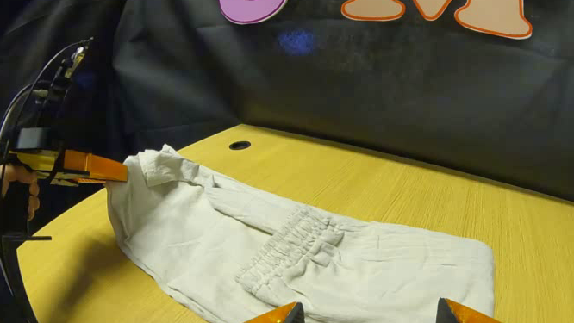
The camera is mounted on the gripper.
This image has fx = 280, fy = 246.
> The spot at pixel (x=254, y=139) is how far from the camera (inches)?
32.3 in.
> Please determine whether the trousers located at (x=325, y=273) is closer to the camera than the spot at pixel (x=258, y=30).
Yes.
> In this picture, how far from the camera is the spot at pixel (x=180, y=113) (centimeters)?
90.2 cm.
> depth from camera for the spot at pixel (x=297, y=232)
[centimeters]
30.9 cm.
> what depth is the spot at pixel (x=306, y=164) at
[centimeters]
62.8 cm.
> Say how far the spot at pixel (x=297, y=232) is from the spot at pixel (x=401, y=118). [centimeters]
38.9 cm.
